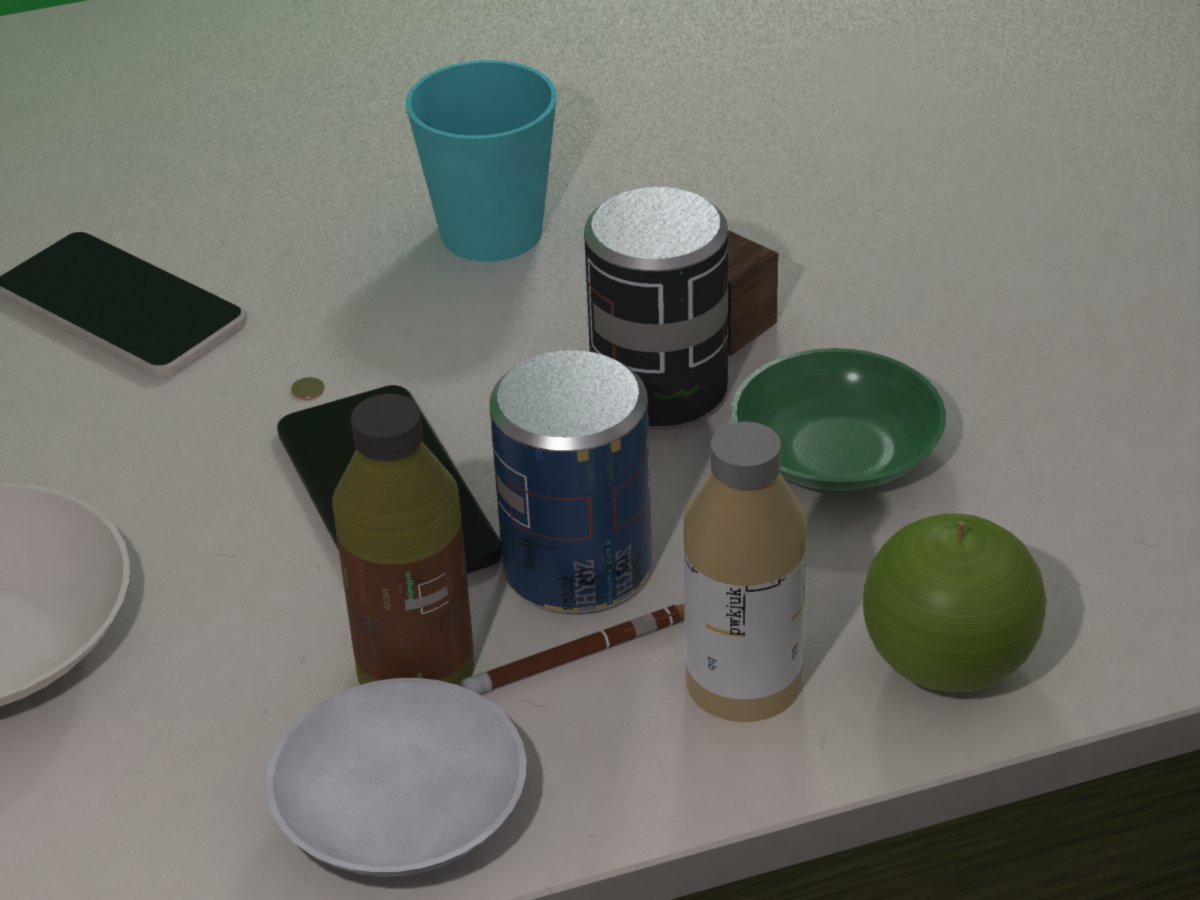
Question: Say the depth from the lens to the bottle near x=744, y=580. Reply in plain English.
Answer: 992 millimetres or so.

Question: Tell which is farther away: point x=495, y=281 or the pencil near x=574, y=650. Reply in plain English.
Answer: Probably point x=495, y=281.

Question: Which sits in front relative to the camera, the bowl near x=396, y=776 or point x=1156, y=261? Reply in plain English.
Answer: The bowl near x=396, y=776 is the nearer one.

